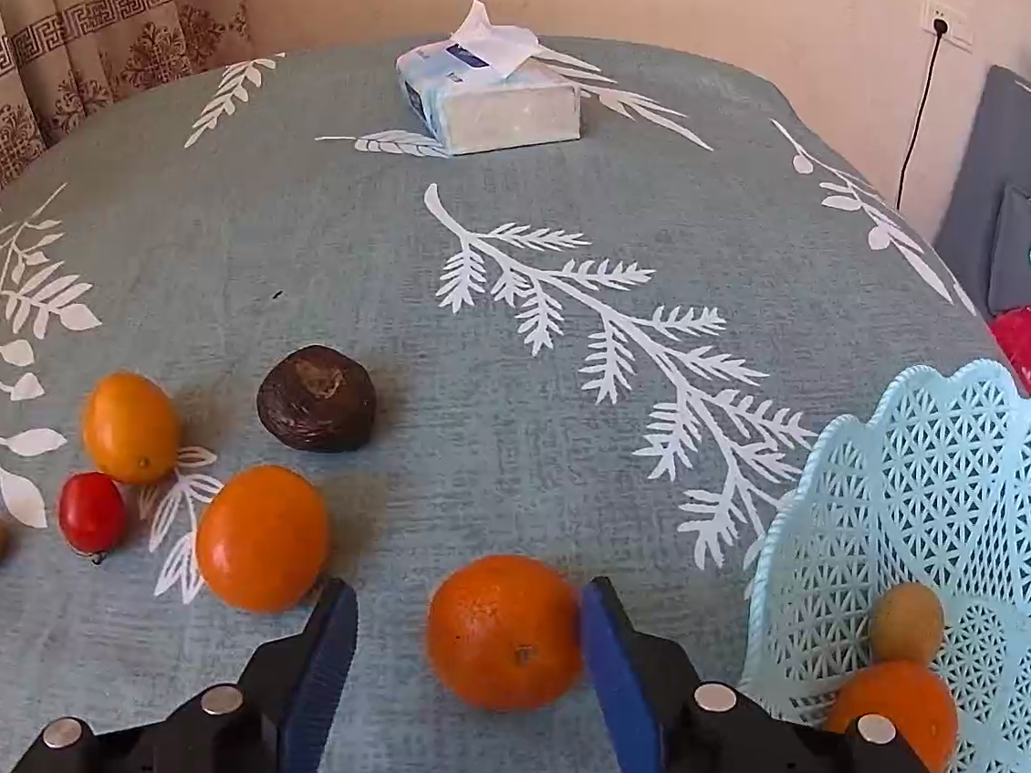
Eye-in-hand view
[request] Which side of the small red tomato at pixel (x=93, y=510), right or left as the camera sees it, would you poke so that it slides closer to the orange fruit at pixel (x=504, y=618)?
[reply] Left.
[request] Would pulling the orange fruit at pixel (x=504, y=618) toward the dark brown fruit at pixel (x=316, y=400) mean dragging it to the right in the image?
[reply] No.
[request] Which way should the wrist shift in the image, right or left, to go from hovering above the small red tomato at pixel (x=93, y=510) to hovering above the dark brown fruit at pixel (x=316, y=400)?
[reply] Right.
